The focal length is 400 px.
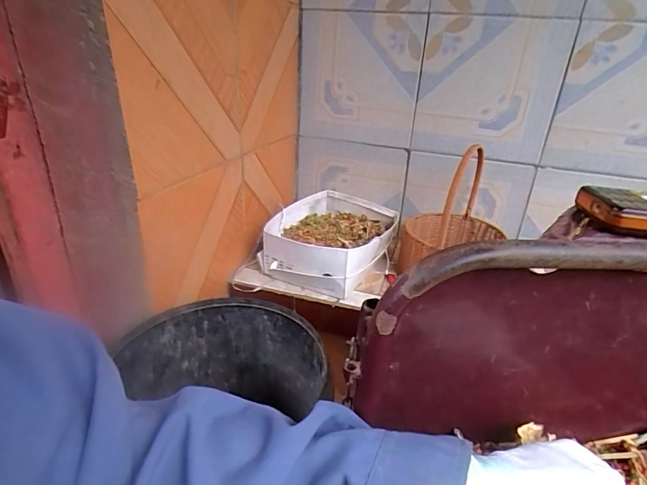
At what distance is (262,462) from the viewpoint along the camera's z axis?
0.25m

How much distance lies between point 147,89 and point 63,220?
23.4 cm

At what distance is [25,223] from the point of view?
0.55 meters

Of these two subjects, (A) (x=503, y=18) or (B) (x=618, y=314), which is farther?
(A) (x=503, y=18)

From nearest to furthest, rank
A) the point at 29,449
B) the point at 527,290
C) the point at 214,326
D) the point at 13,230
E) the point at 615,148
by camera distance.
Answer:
the point at 29,449 → the point at 527,290 → the point at 13,230 → the point at 214,326 → the point at 615,148

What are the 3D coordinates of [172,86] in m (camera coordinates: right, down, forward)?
(-0.221, -0.229, 0.589)

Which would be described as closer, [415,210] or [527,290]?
[527,290]

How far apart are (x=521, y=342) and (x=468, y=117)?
2.356 feet

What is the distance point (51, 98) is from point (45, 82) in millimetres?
20

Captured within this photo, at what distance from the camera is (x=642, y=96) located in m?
0.78

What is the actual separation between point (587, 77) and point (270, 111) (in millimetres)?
651

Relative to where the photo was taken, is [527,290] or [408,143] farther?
[408,143]

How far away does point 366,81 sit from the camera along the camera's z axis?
0.89 meters

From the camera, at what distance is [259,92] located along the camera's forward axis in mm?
784

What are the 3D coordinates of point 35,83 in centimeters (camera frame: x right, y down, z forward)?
(-36.9, -20.4, 51.8)

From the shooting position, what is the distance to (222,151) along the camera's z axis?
73.3cm

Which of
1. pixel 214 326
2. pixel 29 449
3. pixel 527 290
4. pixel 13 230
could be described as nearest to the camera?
pixel 29 449

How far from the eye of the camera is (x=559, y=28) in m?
0.77

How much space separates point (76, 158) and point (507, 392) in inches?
23.27

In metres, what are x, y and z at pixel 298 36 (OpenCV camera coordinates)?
(-0.055, -0.455, 0.881)

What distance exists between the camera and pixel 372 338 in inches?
11.01

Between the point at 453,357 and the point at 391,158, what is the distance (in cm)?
74.9

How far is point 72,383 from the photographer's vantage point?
0.23 m
